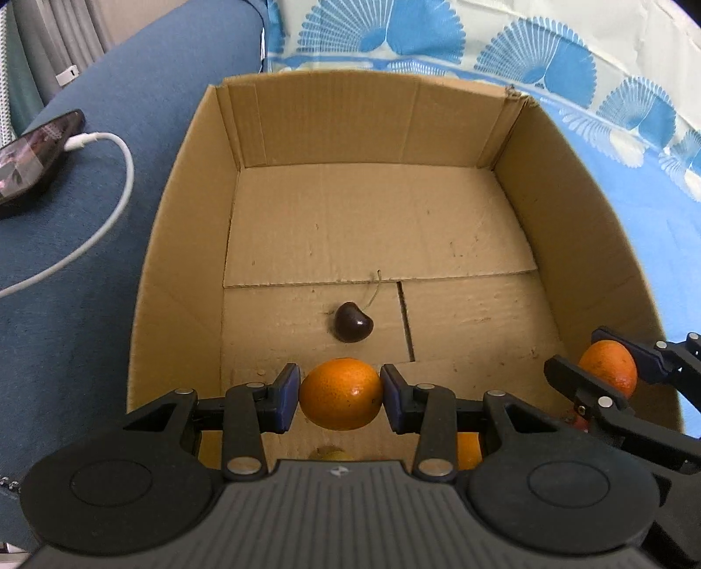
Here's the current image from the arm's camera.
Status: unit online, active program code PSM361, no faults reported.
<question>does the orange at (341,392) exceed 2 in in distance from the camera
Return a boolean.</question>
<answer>true</answer>
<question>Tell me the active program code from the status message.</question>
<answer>The active program code is PSM361.</answer>
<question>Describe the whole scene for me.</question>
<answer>A black gripper holds a round orange fruit over an open cardboard box, with a dark cherry lying inside the box. Another gripper at the right also has an orange fruit between its jaws. Around the box are dark blue fabric, a phone with a white cable plugged in, and a blue and white patterned cloth.</answer>
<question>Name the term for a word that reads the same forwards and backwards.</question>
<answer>A word that reads the same in both directions is called a palindrome.</answer>
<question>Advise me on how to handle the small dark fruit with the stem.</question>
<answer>Grip it gently to avoid bruising.</answer>
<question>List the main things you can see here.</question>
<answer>There is an open cardboard box, a dark cherry, some orange fruit, a black gripper, a phone with a white cable, and blue patterned fabric.</answer>
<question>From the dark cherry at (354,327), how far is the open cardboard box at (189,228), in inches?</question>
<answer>about 4.7 in</answer>
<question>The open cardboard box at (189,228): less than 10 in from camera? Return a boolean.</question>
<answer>true</answer>
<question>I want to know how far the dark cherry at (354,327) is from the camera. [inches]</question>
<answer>about 8.2 in</answer>
